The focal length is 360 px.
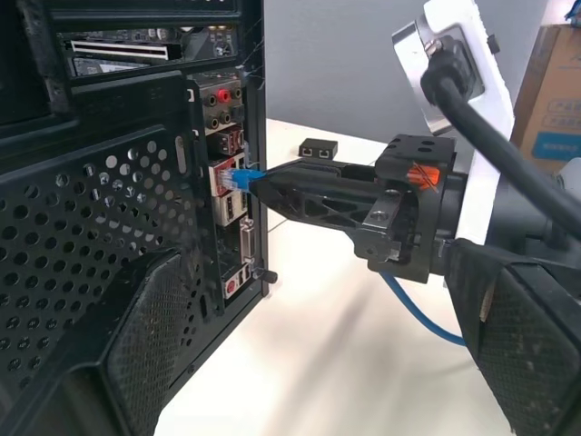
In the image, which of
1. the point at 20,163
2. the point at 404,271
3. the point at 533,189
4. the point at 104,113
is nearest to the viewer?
the point at 533,189

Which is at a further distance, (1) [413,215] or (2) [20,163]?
(1) [413,215]

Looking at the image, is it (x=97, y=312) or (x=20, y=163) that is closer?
(x=97, y=312)

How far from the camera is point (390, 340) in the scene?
0.862 ft

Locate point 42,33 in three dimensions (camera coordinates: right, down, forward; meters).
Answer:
(-0.075, -0.057, 0.107)

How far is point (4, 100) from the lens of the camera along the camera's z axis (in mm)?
105

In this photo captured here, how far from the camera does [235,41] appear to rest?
0.630ft

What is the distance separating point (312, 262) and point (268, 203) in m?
0.163

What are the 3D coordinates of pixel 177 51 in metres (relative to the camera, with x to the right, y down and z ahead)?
(-0.067, -0.100, 0.209)

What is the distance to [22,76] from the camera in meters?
0.107

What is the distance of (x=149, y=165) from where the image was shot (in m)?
0.160

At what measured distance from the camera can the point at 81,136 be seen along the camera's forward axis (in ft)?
0.425

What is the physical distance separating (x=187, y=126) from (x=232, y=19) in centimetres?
6.3

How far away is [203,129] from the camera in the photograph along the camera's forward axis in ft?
0.597

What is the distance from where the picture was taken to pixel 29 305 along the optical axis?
5.03 inches

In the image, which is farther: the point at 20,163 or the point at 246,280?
the point at 246,280

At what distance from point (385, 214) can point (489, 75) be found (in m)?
0.057

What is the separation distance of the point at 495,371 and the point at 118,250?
0.145 metres

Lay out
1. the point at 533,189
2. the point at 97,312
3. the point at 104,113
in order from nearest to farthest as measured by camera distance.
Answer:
the point at 97,312, the point at 533,189, the point at 104,113

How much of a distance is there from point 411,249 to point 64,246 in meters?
0.137

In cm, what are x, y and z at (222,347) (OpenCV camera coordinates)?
(-4.8, 9.1, 25.5)

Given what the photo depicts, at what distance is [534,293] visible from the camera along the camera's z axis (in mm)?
64

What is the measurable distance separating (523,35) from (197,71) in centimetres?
57.1
